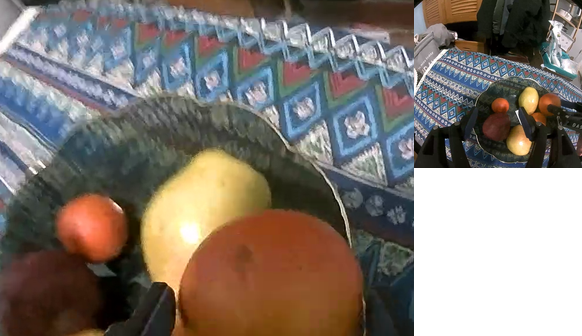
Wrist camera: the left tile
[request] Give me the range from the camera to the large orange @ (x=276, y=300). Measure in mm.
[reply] 98 mm.
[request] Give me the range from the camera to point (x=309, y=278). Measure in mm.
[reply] 99 mm.
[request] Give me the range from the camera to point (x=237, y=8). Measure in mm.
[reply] 728 mm.
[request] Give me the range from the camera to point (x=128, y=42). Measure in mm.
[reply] 305 mm.
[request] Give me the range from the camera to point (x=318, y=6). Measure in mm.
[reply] 605 mm.
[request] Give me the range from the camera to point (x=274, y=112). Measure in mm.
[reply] 228 mm.
